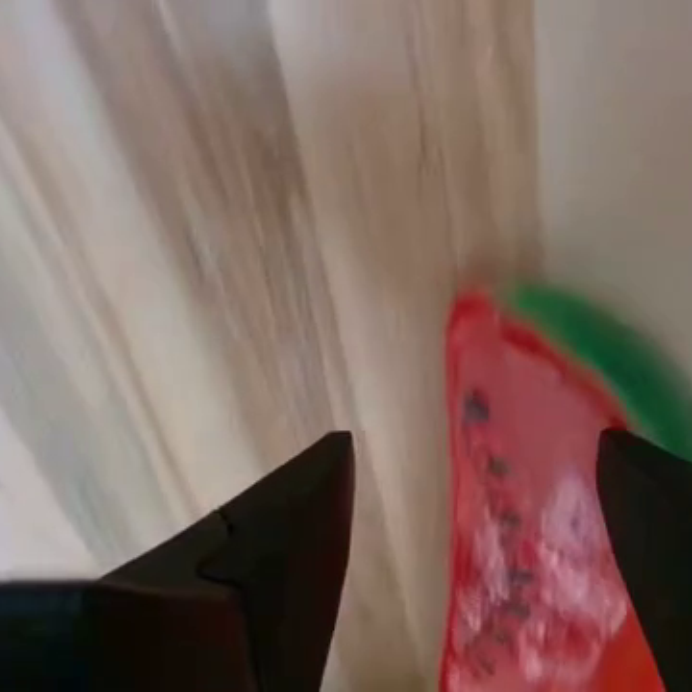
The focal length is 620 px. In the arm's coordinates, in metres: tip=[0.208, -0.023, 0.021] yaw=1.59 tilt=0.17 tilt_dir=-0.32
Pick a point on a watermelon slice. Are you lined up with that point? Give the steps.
Watermelon slice: pixel (554, 373)
Going straight down, the gripper lands at: (472, 381)
Offset right in the image ≈ 0.016 m
Offset up in the image ≈ 0.003 m
Image right, in the arm's axes = (cos(yaw), sin(yaw)) = (cos(1.59), sin(1.59)) = (-0.019, 1.000)
Image up, in the arm's axes = (-sin(yaw), cos(yaw)) = (-1.000, -0.019)
Move = offset right × image right + offset up × image up = 0.016 × (-0.019, 1.000) + 0.003 × (-1.000, -0.019) = (-0.003, 0.016) m
Goal = tip + move = (0.208, -0.023) + (-0.003, 0.016) = (0.205, -0.007) m
Length of the move = √((-0.003)² + 0.016²) = 0.016 m
Lined up (within 0.02 m)? 0.016 < 0.02, so yes
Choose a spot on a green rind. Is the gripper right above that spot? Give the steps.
Green rind: pixel (662, 404)
Going straight down, the gripper lands at: (472, 381)
Offset right in the image ≈ 0.043 m
Offset up in the image ≈ -0.009 m
Image right, in the arm's axes = (cos(yaw), sin(yaw)) = (cos(1.59), sin(1.59)) = (-0.019, 1.000)
Image up, in the arm's axes = (-sin(yaw), cos(yaw)) = (-1.000, -0.019)
Move = offset right × image right + offset up × image up = 0.043 × (-0.019, 1.000) + (-0.009) × (-1.000, -0.019) = (0.008, 0.043) m
Goal = tip + move = (0.208, -0.023) + (0.008, 0.043) = (0.216, 0.020) m
Length of the move = √(0.008² + 0.043²) = 0.044 m
Lined up (within 0.02 m)? 0.044 ≥ 0.02, so no
